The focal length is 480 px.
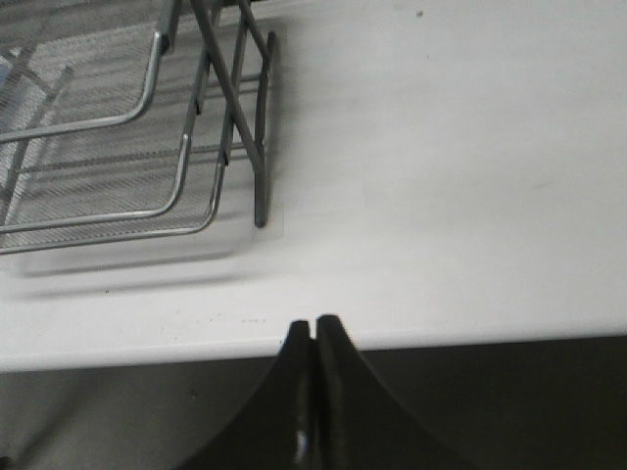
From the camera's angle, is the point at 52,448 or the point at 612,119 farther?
the point at 52,448

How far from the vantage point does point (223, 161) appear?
1.288ft

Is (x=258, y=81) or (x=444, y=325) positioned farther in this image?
(x=258, y=81)

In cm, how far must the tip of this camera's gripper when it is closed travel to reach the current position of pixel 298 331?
1.5

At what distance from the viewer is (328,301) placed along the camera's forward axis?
38.6 centimetres

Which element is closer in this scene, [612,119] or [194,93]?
[194,93]

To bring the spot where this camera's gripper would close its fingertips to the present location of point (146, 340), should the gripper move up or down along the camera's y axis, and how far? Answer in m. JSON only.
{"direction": "down", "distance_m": 0.065}

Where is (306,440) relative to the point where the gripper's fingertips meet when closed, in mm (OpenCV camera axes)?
(-4, -2, -48)

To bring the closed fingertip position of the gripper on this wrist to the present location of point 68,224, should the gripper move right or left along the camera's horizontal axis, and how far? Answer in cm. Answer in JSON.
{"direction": "left", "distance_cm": 17.9}

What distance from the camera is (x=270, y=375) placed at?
86mm

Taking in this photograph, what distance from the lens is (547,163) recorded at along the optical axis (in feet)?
1.349

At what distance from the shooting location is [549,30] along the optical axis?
0.493 metres

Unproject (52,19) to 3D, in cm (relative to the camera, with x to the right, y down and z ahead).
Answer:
(-23.2, -18.4, 43.8)

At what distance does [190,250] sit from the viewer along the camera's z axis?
44.2 cm

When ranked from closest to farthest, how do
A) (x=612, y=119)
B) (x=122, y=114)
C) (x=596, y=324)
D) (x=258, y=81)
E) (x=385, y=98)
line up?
1. (x=122, y=114)
2. (x=596, y=324)
3. (x=612, y=119)
4. (x=385, y=98)
5. (x=258, y=81)

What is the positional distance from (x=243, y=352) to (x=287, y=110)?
258 mm

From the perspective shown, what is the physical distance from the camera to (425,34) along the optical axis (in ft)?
1.735

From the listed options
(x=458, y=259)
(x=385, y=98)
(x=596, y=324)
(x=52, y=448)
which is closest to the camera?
(x=596, y=324)

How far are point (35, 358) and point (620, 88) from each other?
0.566 metres

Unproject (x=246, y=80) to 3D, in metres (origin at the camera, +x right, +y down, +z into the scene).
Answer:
(-0.069, -0.155, 0.525)

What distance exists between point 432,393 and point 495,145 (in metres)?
0.589

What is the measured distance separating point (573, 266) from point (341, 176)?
20.3cm

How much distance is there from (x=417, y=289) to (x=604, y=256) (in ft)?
0.451

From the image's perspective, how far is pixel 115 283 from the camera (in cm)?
44.0

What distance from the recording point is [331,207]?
0.434 metres

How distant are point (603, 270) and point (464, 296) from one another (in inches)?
3.92

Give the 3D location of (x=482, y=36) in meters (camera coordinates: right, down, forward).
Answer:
(0.180, -0.196, 0.509)
